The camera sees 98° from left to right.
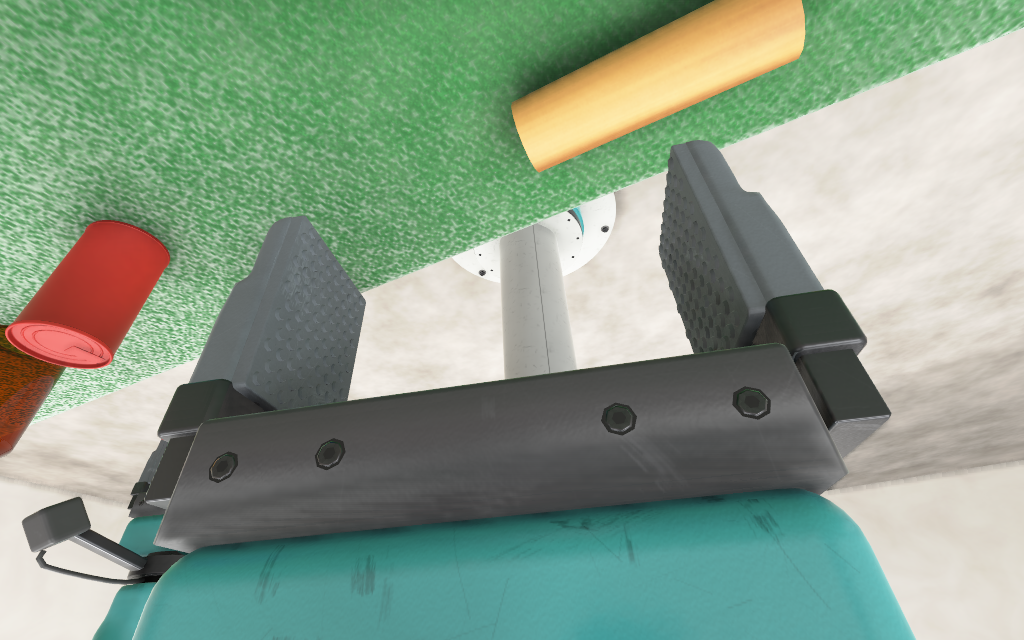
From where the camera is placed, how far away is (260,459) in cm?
6.9

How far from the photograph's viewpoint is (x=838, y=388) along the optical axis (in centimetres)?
6.7

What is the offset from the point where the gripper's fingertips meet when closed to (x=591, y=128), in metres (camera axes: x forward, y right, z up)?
(0.179, 0.060, 0.107)

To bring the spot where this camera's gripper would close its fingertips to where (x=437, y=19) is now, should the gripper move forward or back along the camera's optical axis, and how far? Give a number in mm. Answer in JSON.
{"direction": "forward", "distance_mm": 169}

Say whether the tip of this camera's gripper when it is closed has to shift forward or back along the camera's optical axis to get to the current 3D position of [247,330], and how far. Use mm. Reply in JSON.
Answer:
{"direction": "back", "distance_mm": 33}

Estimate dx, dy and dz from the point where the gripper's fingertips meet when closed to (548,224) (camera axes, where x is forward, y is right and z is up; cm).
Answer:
(110.3, 10.5, 23.8)

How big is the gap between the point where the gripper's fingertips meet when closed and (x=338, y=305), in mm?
50

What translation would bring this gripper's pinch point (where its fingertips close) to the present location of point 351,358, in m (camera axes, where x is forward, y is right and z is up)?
(0.004, -0.043, -0.036)

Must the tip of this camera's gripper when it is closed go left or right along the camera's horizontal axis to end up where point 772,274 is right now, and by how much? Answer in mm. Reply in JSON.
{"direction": "right", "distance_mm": 51}

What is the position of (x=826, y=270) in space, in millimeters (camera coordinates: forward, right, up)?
(1649, 1159, 182)

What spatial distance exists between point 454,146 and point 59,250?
41.0 cm

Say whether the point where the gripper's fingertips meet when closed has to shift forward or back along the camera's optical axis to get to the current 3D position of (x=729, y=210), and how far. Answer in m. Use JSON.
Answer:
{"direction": "back", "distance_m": 0.038}

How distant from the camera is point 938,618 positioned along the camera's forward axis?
3.309 m

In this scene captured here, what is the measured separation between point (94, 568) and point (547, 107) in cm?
445.3

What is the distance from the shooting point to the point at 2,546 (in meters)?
2.749

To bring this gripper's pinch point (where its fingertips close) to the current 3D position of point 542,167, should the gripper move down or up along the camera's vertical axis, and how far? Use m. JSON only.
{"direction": "up", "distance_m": 0.090}

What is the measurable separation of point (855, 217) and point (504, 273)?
118.5 centimetres

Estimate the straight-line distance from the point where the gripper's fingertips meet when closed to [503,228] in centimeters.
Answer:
32.2

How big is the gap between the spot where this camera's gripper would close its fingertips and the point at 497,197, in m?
0.299

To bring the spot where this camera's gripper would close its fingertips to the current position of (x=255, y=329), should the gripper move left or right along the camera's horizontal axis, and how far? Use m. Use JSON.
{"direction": "left", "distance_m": 0.050}
